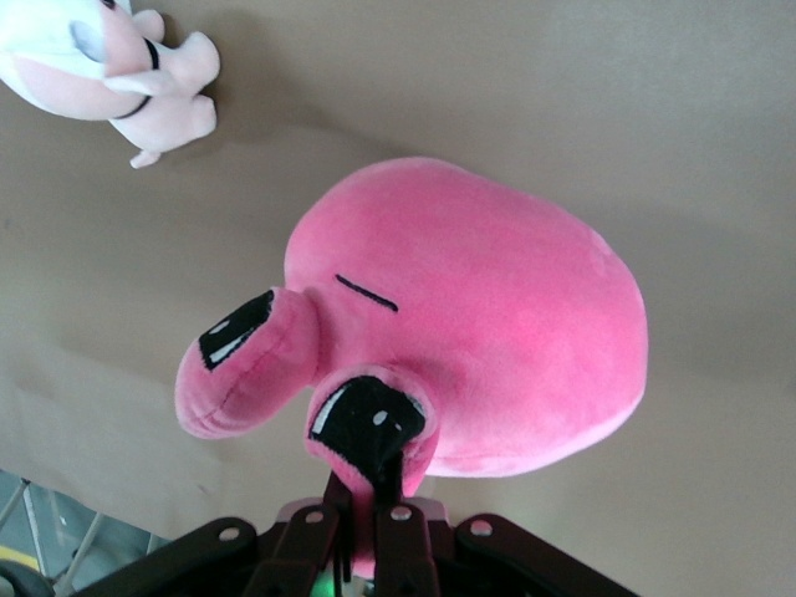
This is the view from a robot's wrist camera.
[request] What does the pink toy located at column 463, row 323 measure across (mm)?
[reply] Approximately 142 mm.
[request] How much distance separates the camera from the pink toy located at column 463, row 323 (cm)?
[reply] Estimated at 17.1 cm.
